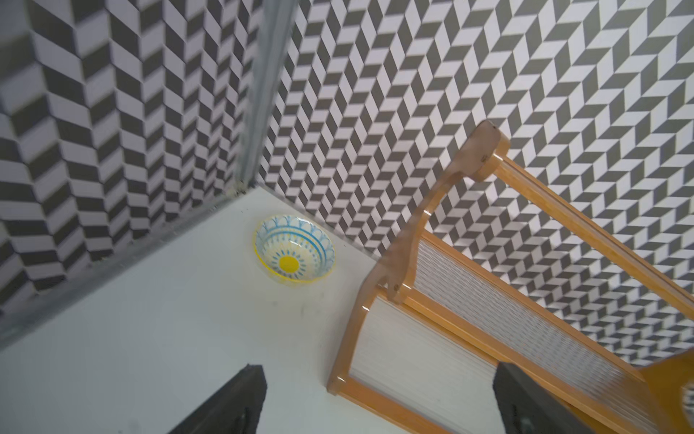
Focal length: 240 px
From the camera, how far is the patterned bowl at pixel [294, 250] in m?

0.406 metres

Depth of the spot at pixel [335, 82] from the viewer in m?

0.407 metres

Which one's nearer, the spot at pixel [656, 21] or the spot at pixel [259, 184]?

The spot at pixel [656, 21]

